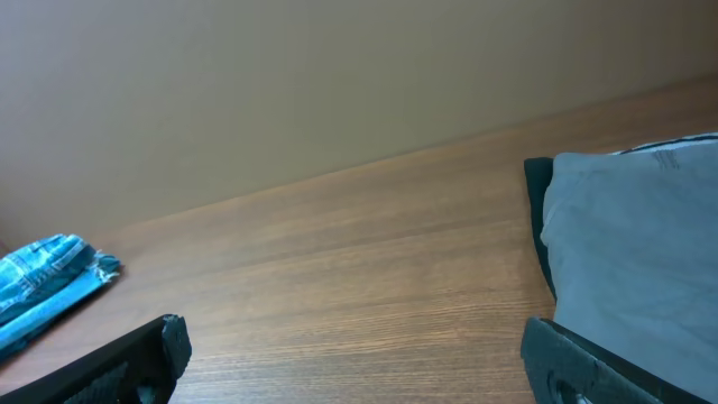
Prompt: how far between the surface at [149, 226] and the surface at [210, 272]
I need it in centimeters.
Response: 31.6 cm

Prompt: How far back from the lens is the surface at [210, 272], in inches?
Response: 19.9 in

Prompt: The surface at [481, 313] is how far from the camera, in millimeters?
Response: 304 mm

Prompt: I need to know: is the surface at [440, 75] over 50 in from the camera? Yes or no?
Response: No

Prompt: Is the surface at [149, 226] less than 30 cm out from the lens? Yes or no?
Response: No

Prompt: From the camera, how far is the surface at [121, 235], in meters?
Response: 0.742 m

